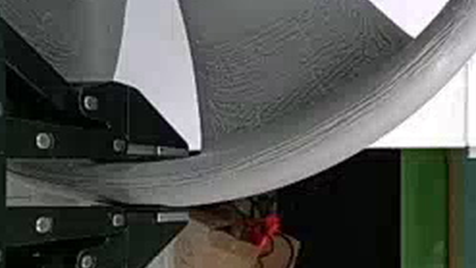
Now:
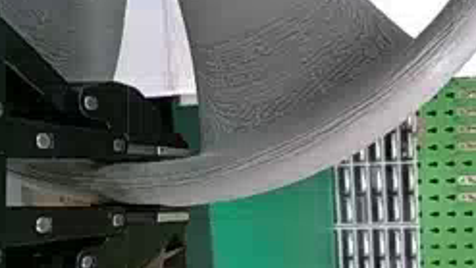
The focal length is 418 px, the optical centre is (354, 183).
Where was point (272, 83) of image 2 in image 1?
moved
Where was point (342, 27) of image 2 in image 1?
moved
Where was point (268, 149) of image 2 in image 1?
moved
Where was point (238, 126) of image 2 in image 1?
moved
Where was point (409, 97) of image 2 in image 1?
moved
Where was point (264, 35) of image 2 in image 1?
moved
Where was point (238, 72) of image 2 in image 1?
moved
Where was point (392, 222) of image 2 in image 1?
out of view
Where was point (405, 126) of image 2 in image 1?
out of view
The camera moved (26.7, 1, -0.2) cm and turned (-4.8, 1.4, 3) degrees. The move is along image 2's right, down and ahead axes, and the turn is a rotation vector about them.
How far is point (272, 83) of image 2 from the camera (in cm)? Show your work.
Same point in image 1: it moved, so can't triangulate
Depth by eye ≈ 14.1 cm
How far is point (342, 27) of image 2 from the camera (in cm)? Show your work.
Same point in image 1: it moved, so can't triangulate
Depth by eye ≈ 13.8 cm
